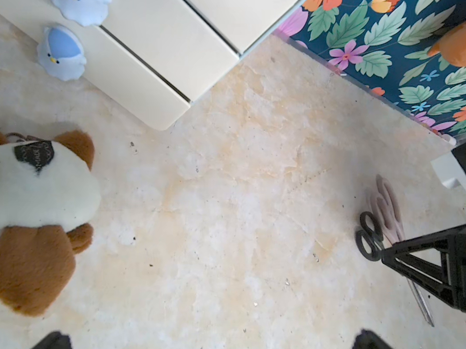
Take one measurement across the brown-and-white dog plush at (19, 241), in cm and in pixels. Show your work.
Physical span ≈ 8.6 cm
Endpoints: (15, 310), (26, 140)
Span in the image = √((26 − 15)² + (310 − 140)²) = 170 px
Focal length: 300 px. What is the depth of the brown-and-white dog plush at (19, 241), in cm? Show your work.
Distance from the camera = focal length × physical span / span in the image = 300 × 8.6 / 170 = 15.2 cm
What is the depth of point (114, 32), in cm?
18.3
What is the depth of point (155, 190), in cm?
24.2
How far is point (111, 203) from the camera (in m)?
0.220
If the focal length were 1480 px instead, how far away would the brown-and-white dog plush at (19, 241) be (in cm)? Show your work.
Distance from the camera = focal length × physical span / span in the image = 1480 × 8.6 / 170 = 74.9 cm
